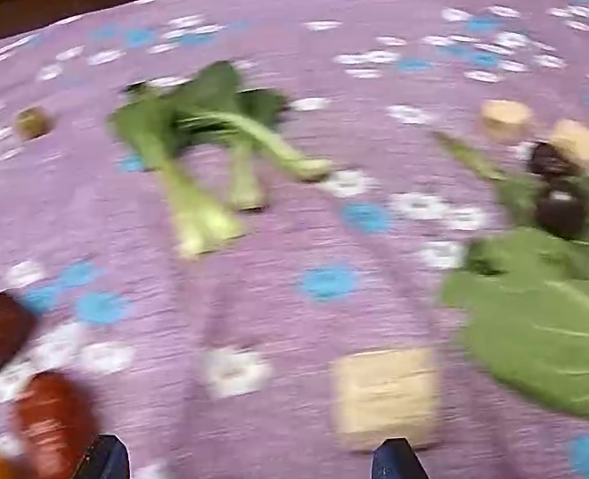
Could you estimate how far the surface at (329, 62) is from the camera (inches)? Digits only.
16.2

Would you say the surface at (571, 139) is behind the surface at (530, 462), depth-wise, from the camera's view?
Yes

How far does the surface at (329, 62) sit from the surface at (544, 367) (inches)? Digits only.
11.7

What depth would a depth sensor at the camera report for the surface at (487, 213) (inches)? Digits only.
10.3

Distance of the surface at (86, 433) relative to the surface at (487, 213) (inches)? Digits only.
8.2

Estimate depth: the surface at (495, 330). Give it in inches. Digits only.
7.9

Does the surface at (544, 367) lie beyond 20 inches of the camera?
No

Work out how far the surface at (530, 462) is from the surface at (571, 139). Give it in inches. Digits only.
7.1

